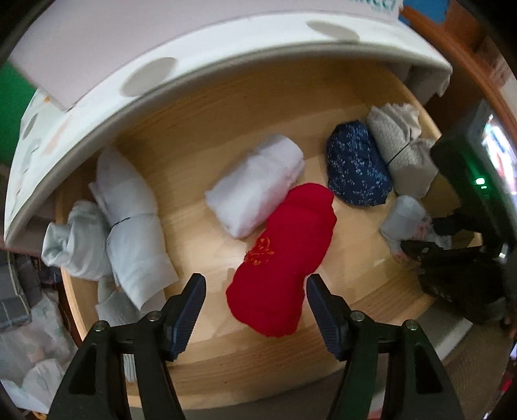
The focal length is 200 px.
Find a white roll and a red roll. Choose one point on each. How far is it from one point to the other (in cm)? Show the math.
White roll: at (255, 187), depth ~ 14.9 cm
Red roll: at (288, 249), depth ~ 13.2 cm
Gap across the image ~ 4.9 cm
Depth gap = 14.9 - 13.2 = 1.7 cm
Total distance = sqrt(gap across the image**2 + depth gap**2) = sqrt(4.9**2 + 1.7**2) = 5.2 cm
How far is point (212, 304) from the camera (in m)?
0.180
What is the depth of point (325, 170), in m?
0.197
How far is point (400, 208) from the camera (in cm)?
16.0
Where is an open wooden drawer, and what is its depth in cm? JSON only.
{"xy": [200, 365], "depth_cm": 15.9}
